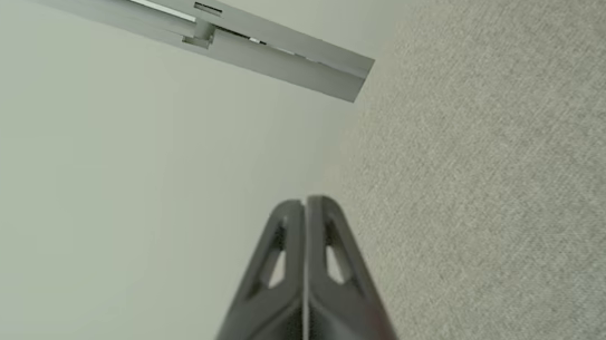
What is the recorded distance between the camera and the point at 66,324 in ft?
3.412

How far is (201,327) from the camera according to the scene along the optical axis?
1068mm

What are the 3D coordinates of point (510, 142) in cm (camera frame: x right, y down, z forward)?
(8.7, -1.1, 23.5)

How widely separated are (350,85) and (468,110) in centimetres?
52.1

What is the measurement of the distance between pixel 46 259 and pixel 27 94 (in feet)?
1.056

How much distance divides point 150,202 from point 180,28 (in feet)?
0.991

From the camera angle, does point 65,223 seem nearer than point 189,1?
No

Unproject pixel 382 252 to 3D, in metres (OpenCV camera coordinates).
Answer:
(0.044, 0.047, 0.310)

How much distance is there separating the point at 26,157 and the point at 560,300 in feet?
2.647

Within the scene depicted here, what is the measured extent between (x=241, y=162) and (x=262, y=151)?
39 millimetres

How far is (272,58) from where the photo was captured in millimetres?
753

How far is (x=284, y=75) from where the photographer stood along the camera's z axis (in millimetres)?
768

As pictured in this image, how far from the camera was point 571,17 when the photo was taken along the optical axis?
0.732 feet

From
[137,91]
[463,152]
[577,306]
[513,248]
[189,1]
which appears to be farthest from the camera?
[137,91]

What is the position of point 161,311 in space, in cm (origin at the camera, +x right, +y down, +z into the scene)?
(-27.0, 27.1, 103.8)

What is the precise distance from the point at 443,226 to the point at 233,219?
0.684 m

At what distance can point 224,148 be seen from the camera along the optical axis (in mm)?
835

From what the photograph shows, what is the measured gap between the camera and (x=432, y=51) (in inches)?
12.94

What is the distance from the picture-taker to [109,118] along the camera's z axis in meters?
0.788

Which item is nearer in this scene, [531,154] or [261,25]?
[531,154]

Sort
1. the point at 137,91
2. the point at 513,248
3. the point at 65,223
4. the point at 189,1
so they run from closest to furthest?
the point at 513,248, the point at 189,1, the point at 137,91, the point at 65,223

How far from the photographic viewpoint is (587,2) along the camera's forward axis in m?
0.217
